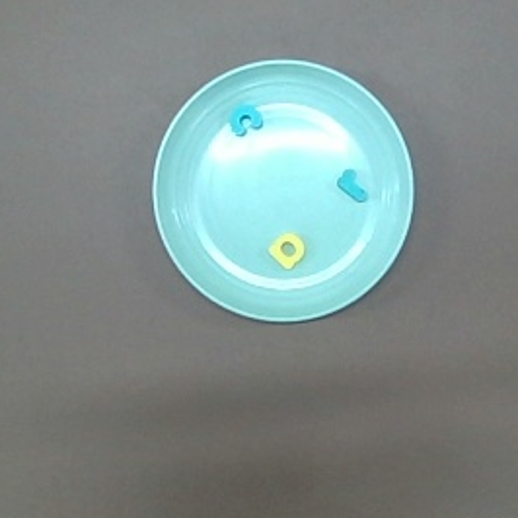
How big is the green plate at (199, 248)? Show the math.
Physical span ≈ 19.8 cm
Edge pixels: (283, 61), (283, 322)
Span in pixels = 322 − 61 = 261 px
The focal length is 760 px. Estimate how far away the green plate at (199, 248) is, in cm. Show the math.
Depth = focal length × physical span / span in pixels = 760 × 19.8 / 261 = 57.7 cm
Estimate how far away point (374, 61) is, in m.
0.590
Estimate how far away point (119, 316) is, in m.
0.601
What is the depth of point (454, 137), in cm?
59.4
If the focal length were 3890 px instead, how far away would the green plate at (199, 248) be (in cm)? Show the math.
Depth = focal length × physical span / span in pixels = 3890 × 19.8 / 261 = 295.1 cm
